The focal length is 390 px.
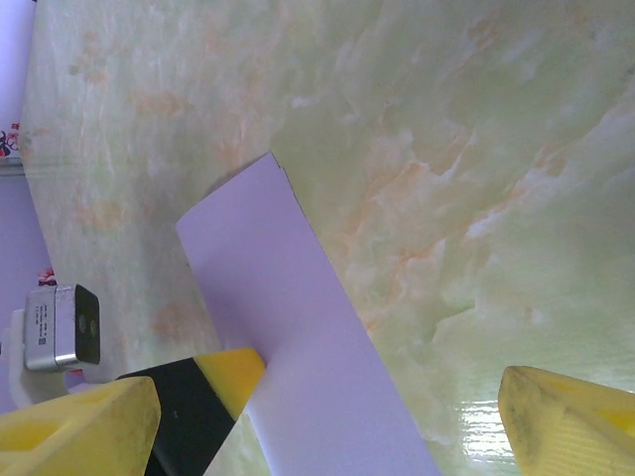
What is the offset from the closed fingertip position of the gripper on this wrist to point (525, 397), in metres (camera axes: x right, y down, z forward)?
(0.042, -0.002, -0.011)

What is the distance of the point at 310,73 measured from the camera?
0.187 meters

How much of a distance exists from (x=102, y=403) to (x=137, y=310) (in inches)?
14.46

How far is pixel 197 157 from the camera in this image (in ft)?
0.891

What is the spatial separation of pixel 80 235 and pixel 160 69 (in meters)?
0.320

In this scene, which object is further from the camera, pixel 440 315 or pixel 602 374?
pixel 440 315

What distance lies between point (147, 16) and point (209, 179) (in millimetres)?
140

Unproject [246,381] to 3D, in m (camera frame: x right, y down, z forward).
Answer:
(-0.038, 0.073, 0.197)

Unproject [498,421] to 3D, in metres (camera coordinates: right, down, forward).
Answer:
(0.070, 0.072, 0.151)

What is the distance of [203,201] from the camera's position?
27.3 cm

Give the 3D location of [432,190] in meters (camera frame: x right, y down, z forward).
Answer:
(0.045, -0.019, 0.154)

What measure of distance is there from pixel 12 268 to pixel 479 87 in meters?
0.847

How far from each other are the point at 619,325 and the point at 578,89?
0.073 m

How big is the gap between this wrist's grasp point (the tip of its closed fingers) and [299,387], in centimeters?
15.1

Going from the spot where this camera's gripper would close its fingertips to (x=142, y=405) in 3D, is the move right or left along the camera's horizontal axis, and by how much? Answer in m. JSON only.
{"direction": "left", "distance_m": 0.042}

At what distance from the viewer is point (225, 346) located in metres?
0.288

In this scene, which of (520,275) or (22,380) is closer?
(520,275)

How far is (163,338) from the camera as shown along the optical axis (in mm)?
371

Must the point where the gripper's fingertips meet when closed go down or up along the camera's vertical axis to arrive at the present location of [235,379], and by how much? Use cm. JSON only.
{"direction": "down", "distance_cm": 3.3}

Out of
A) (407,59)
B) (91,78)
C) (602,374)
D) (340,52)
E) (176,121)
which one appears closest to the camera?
(602,374)

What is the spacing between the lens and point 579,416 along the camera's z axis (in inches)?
2.61

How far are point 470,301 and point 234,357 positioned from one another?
12.0 cm

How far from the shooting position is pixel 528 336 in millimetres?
137

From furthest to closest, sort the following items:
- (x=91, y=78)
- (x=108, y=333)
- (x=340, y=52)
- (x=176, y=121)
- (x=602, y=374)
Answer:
(x=108, y=333) > (x=91, y=78) > (x=176, y=121) > (x=340, y=52) > (x=602, y=374)

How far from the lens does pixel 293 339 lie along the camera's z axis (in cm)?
22.7

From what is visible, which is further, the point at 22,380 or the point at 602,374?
the point at 22,380

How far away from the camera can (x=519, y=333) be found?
0.139 m
